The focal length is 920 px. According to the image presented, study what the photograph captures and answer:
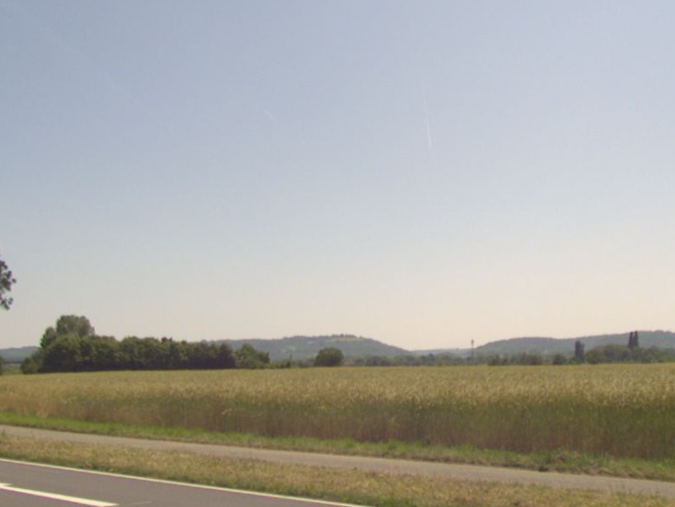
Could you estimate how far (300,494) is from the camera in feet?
38.8

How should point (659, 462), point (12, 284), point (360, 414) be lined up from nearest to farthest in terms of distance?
1. point (659, 462)
2. point (360, 414)
3. point (12, 284)

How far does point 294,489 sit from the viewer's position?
39.5 ft

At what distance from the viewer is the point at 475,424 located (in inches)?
743

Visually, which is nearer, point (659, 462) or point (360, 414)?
point (659, 462)

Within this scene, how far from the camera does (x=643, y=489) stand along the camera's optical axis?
12.9 m

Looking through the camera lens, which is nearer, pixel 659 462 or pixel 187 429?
pixel 659 462

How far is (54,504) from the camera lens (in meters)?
10.9

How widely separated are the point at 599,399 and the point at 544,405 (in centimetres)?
117

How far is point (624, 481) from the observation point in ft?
45.9

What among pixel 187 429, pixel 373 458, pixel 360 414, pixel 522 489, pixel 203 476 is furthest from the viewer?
pixel 187 429

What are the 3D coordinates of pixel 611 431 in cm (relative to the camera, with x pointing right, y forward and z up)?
(507, 1674, -320)

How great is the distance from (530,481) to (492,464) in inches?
91.3

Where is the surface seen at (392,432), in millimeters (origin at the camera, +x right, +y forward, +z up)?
(1246, 20208, -3899)

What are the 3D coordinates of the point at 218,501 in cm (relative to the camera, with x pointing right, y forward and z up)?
(-151, 1143, -308)

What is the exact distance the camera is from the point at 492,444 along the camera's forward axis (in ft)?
61.3

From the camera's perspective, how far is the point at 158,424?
27468mm

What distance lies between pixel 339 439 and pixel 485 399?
13.8ft

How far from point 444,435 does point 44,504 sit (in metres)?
10.3

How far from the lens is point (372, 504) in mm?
10933

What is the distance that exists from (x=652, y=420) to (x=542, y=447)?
7.17ft

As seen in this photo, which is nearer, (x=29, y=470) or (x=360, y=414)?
(x=29, y=470)

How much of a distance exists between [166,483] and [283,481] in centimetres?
192
